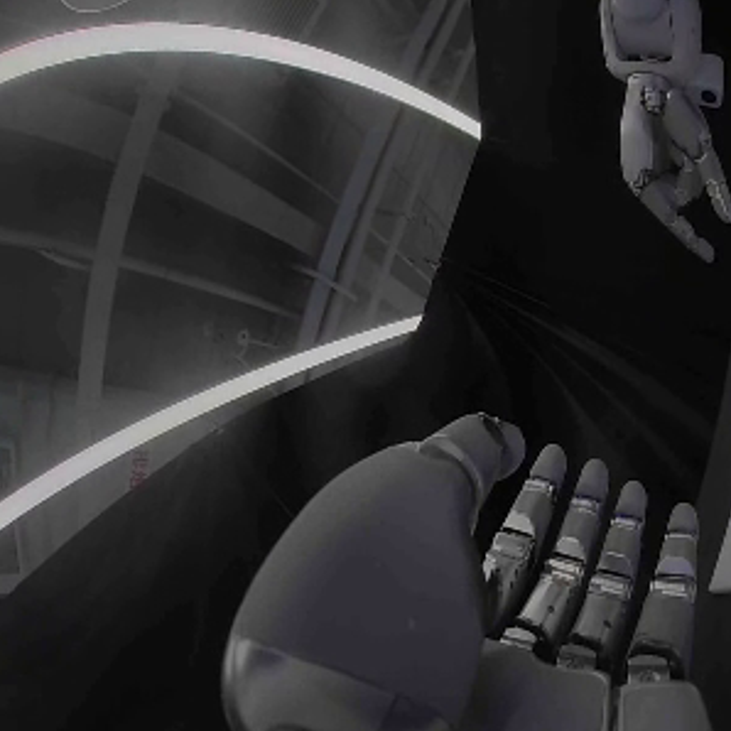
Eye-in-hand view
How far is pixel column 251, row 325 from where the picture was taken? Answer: 98.6 inches, roughly.
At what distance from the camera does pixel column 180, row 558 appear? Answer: It's 22.9 inches away.
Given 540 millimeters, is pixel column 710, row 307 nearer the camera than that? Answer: no
